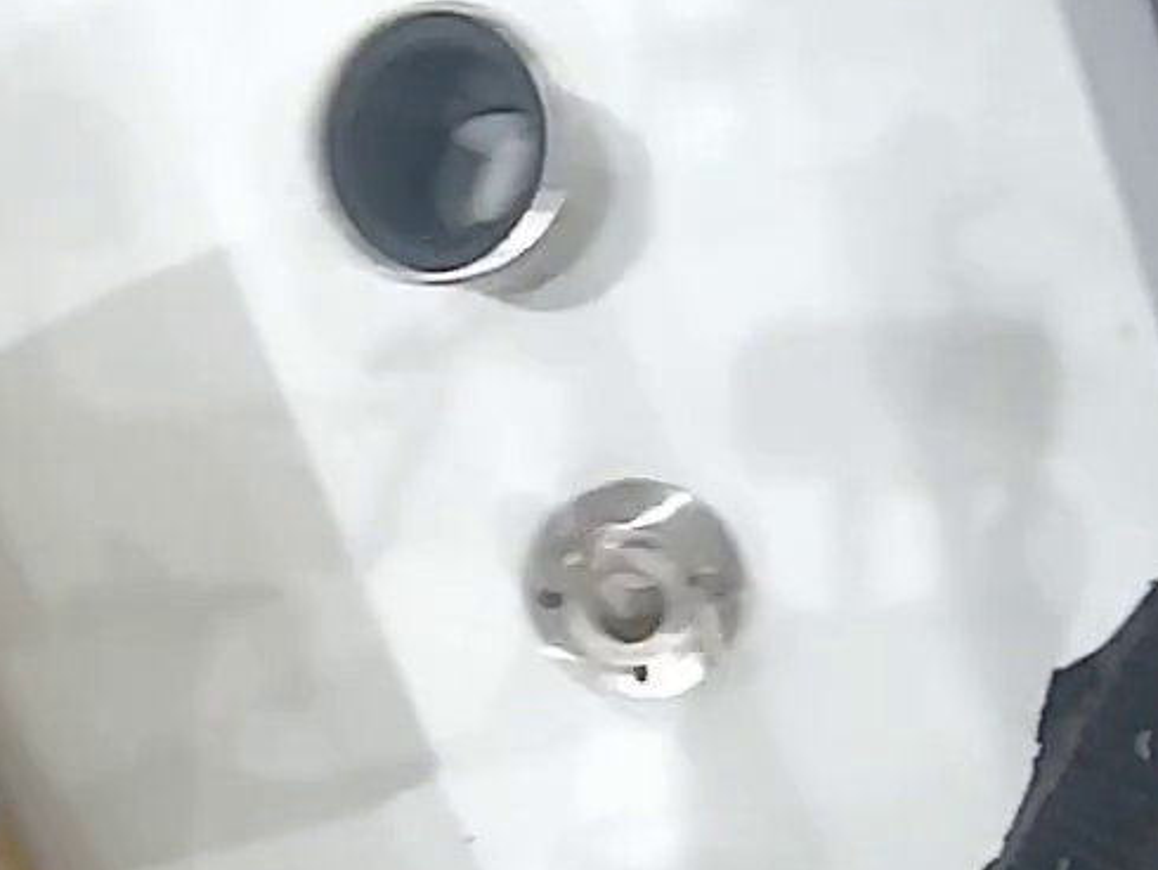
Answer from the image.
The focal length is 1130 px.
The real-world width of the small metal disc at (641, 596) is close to 5.6 centimetres.
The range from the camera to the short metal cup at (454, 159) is 25.2 centimetres.
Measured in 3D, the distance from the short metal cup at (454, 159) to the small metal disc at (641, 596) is 11.6 centimetres.
